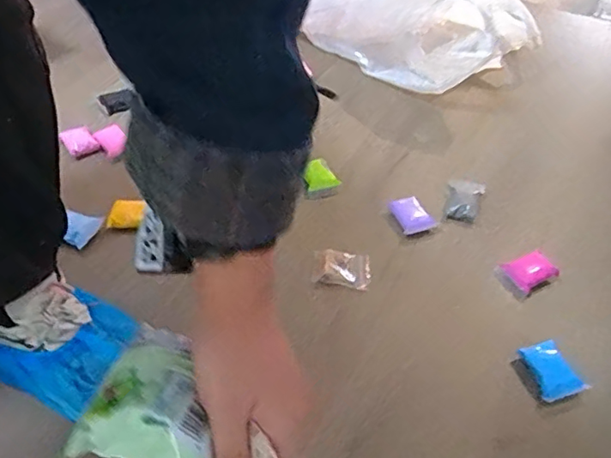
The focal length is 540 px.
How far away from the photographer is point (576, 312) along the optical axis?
0.658 meters

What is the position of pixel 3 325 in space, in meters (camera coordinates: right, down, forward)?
(-0.283, 0.090, 0.509)

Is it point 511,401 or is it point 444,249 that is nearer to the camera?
point 511,401

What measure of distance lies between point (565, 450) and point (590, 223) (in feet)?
1.330

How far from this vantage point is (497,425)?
1.861ft

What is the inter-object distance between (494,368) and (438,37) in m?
0.708

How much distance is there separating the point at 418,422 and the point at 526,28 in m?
0.795

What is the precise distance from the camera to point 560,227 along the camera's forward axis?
31.16 inches

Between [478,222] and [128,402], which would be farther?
[478,222]

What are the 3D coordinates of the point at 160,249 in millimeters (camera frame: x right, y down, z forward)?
(-88, 12, 330)

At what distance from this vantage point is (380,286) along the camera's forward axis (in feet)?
2.291

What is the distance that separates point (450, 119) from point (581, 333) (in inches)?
18.61

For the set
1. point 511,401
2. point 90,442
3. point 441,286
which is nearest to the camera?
point 90,442

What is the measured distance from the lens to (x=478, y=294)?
0.688 m

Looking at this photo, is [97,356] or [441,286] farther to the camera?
[441,286]

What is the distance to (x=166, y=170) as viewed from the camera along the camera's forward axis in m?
0.272

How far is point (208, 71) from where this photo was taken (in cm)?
27.7

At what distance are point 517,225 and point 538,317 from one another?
6.61 inches

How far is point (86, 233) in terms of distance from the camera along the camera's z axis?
28.29 inches

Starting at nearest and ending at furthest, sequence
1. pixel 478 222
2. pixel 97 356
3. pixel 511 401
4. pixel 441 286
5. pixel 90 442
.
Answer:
pixel 90 442
pixel 97 356
pixel 511 401
pixel 441 286
pixel 478 222

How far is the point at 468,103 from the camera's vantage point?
0.995 m

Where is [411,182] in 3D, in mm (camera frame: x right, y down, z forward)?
(161, -71, 812)

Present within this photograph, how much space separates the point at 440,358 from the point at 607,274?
0.266 m
